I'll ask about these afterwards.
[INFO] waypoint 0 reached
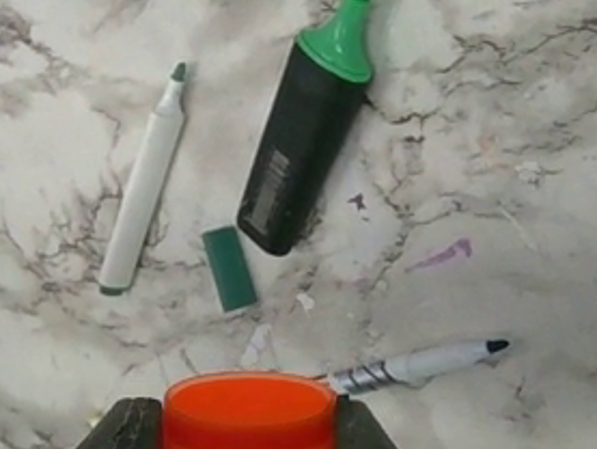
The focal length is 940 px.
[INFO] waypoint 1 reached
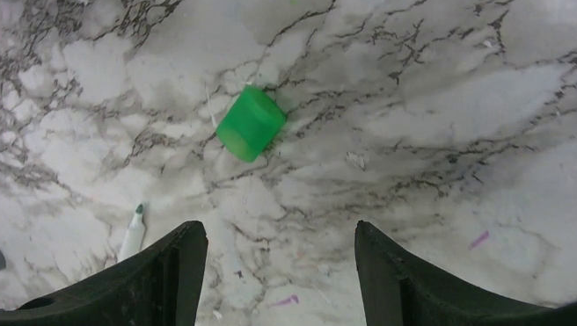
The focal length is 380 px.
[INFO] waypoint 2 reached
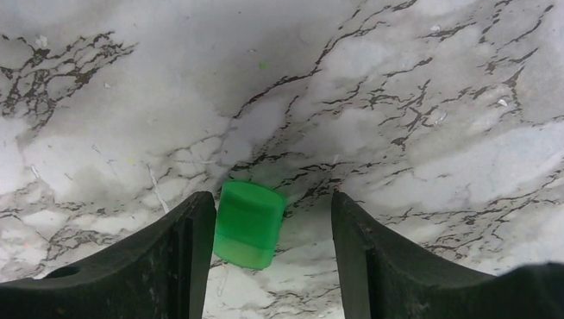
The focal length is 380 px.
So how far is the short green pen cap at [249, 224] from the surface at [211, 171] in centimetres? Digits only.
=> 2.8
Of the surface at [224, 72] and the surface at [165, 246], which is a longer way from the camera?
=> surface at [224, 72]
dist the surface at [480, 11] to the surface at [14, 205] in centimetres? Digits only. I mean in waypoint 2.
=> 21.3
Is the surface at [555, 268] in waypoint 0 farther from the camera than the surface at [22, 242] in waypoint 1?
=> No
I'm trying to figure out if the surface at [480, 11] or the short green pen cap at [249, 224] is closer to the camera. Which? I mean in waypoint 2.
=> surface at [480, 11]
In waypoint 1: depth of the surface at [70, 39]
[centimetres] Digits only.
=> 25.1
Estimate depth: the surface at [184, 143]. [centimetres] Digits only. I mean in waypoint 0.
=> 35.3
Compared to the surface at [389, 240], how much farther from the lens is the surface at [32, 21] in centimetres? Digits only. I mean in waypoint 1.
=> 14.7
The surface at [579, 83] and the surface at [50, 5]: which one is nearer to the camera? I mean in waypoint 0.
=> surface at [579, 83]
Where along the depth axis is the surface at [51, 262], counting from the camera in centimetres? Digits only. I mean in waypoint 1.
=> 35.3
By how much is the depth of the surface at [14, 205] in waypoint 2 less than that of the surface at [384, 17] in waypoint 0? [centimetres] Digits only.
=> 10.5
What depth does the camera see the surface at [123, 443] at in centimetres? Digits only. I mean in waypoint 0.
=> 11.6
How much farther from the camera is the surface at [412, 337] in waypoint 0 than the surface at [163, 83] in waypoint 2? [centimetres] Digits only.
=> 16.3
